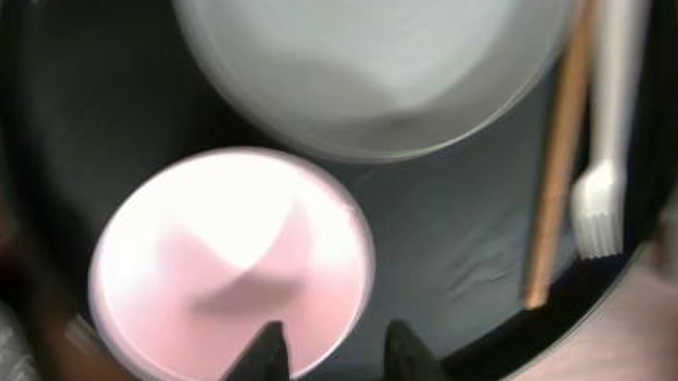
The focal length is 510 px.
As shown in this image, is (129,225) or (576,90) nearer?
(129,225)

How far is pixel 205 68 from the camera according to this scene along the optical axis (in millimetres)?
241

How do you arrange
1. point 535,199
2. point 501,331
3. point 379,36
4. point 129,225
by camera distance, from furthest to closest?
1. point 501,331
2. point 535,199
3. point 379,36
4. point 129,225

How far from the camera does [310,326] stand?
0.267 meters

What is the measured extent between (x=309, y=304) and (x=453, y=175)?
0.105 metres

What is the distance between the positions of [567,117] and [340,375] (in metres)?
0.200

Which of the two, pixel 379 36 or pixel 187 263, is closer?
pixel 379 36

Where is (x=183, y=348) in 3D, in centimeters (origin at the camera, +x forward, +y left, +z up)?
(26.8, 8.1, -8.2)

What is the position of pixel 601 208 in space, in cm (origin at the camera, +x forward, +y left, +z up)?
(29.9, -15.4, -1.0)

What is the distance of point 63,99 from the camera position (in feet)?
0.770

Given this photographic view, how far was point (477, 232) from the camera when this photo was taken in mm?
298

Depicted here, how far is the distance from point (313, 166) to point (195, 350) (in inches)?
4.48

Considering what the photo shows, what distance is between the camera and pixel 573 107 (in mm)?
275

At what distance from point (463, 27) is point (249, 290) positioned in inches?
7.03

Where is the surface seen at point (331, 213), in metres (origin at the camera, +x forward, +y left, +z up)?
(0.236, 0.004, -0.010)

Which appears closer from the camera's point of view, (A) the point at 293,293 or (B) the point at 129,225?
(B) the point at 129,225

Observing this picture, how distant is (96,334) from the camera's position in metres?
0.267

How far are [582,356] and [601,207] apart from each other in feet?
0.384

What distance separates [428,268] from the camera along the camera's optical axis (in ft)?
0.983

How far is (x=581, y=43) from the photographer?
10.44 inches

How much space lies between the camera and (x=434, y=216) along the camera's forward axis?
289 millimetres

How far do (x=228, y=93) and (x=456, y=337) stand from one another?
0.201m

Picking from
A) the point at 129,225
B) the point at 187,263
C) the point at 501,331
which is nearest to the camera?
the point at 129,225
